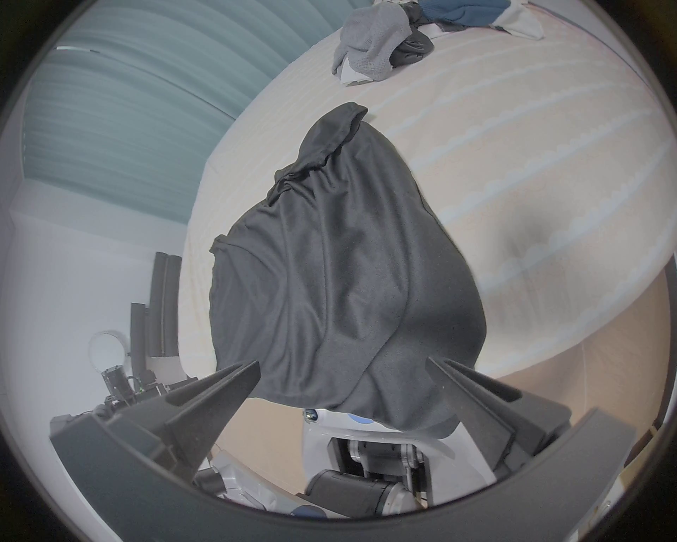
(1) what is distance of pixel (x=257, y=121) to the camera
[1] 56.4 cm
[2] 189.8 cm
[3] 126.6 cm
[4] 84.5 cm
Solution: 1
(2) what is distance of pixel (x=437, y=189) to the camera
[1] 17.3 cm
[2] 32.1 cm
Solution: 1
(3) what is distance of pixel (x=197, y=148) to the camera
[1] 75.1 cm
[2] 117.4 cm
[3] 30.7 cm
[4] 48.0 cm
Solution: 2
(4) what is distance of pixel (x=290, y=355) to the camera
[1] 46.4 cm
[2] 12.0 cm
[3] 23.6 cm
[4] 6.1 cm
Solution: 3
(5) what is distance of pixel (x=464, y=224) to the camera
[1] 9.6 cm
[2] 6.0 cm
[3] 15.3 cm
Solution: 3
